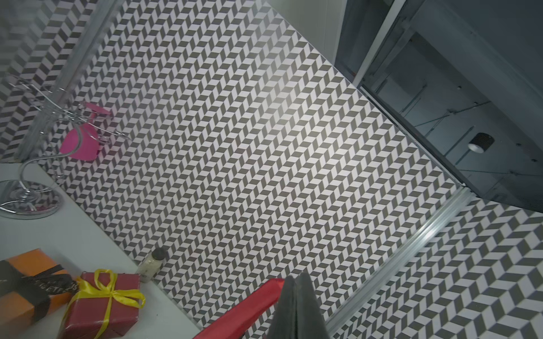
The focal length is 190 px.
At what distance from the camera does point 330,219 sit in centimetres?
61.6

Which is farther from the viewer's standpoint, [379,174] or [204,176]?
[204,176]

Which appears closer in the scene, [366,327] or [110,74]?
[366,327]

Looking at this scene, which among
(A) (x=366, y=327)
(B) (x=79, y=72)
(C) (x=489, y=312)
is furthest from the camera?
(B) (x=79, y=72)

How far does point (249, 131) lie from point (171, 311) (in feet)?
2.244

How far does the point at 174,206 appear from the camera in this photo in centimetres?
68.9

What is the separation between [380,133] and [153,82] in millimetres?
760

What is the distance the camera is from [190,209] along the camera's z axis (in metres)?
0.681

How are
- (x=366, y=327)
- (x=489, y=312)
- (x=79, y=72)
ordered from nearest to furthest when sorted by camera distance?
(x=489, y=312), (x=366, y=327), (x=79, y=72)

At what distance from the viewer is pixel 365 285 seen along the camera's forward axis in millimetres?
617

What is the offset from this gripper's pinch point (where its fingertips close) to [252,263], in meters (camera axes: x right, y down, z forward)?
(-0.099, 0.242, 0.573)

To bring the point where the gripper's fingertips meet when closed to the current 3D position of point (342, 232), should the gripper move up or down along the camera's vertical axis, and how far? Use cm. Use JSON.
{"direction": "down", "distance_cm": 12.5}

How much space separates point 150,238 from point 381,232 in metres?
0.820

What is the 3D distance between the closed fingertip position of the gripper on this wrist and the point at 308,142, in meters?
0.537

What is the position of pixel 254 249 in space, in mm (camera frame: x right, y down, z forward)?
(-90, 242, 663)

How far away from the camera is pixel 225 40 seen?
608mm

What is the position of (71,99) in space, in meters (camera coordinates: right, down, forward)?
(-0.757, -0.254, 0.689)

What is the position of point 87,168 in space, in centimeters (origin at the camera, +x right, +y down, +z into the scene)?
(-73.3, -2.2, 72.1)

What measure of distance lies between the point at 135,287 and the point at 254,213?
0.424 metres

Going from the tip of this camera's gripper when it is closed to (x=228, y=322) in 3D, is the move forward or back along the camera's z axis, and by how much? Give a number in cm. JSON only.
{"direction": "back", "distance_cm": 1.9}

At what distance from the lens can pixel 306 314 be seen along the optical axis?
6.6cm

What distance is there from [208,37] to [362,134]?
572 mm

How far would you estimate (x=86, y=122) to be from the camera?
65.0cm

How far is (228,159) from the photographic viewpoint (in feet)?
2.107

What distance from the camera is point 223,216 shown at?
0.666 m

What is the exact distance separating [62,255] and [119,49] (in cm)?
65.3
